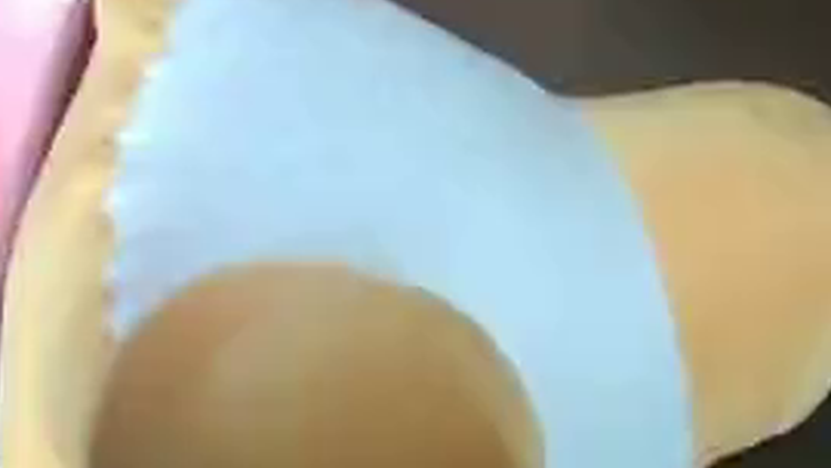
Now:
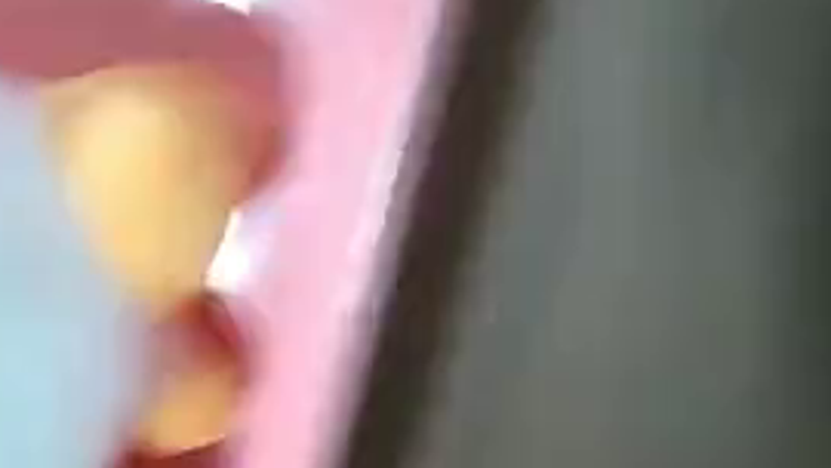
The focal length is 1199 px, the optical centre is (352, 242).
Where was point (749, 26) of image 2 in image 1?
out of view
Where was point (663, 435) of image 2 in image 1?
hidden
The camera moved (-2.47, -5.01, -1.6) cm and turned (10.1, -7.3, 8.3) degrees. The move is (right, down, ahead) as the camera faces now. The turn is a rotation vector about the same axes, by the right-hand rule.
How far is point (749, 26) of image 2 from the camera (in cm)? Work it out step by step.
In image 1: out of view, so can't triangulate
Estimated depth: about 30.3 cm
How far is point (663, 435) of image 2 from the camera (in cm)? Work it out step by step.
In image 1: hidden, so can't triangulate
Estimated depth: about 36.1 cm
